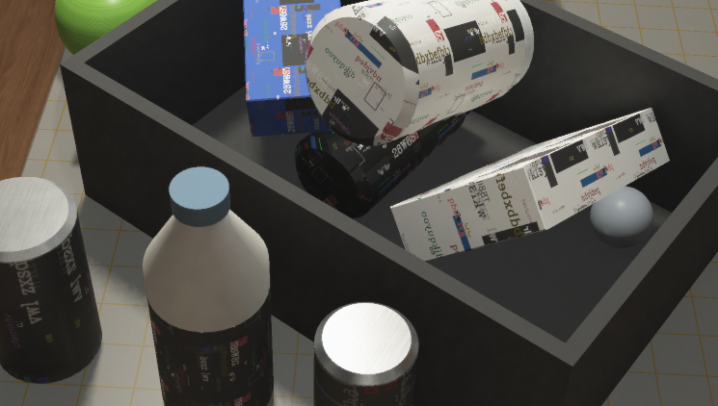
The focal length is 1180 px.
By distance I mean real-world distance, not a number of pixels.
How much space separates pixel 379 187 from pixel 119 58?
0.19m

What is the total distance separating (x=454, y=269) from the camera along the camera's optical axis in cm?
80.4

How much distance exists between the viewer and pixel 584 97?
837mm

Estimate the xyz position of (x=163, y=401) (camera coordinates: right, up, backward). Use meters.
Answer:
(-0.118, -0.120, -0.713)

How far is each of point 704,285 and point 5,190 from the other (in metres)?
0.46

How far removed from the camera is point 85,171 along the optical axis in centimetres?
82.5

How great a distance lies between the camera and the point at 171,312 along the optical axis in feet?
2.03

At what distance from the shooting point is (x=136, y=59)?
2.636 feet

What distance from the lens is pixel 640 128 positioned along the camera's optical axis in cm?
77.3

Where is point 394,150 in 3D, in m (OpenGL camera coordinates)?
(0.024, 0.036, -0.807)

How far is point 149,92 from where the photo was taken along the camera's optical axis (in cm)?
83.3

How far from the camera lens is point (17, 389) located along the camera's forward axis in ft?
2.39

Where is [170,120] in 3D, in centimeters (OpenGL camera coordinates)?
(-11.6, 5.0, -72.6)

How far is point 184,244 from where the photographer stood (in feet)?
1.98

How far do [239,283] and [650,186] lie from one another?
36.0cm

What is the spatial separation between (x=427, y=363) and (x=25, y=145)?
165.0cm

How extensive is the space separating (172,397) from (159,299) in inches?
3.54
